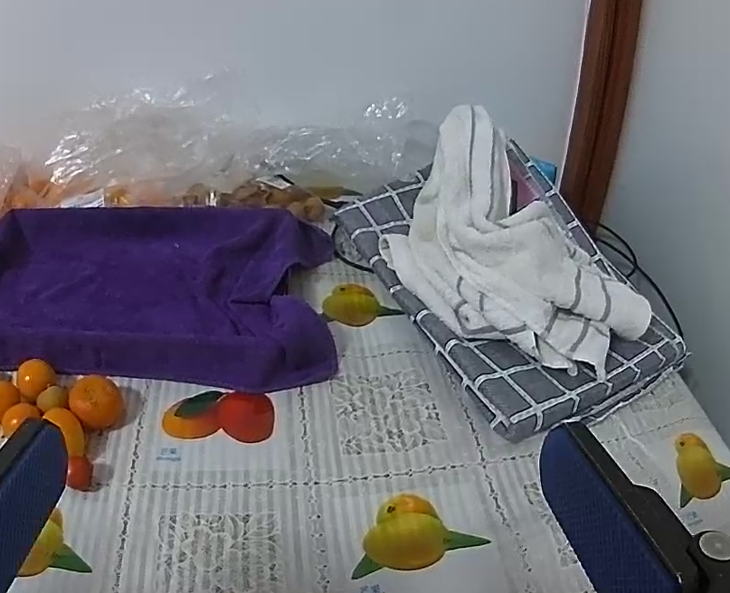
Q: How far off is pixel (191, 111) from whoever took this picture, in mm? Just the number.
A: 573
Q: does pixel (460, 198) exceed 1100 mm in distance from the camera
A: no
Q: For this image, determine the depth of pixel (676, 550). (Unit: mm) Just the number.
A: 70
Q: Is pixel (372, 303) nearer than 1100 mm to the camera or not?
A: yes
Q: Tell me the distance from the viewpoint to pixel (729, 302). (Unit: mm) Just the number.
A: 490
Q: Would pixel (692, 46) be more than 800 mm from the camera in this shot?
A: no
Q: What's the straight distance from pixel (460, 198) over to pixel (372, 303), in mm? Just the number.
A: 126
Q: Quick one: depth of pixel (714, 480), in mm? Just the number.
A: 365
